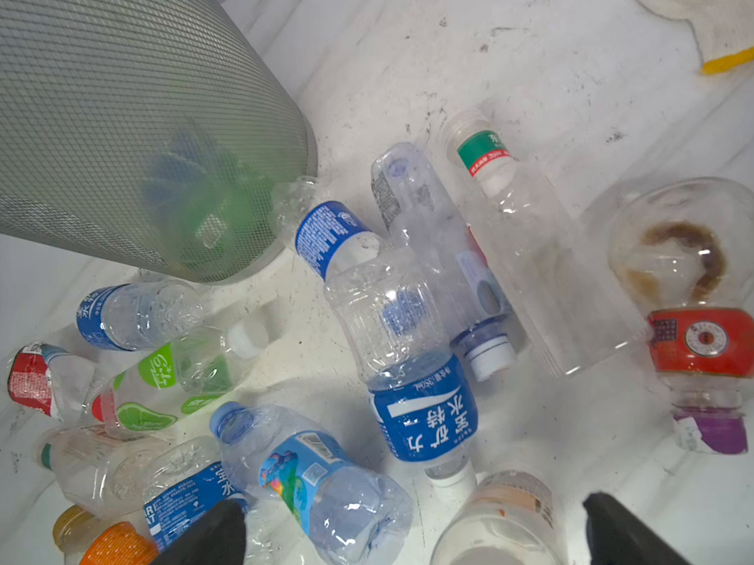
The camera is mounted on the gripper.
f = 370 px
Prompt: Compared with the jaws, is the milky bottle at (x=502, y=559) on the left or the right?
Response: Right!

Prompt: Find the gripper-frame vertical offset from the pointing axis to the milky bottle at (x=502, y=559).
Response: You'd move 0.051 m down.

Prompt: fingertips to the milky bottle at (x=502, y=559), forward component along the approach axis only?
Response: Around 0.019 m to go.

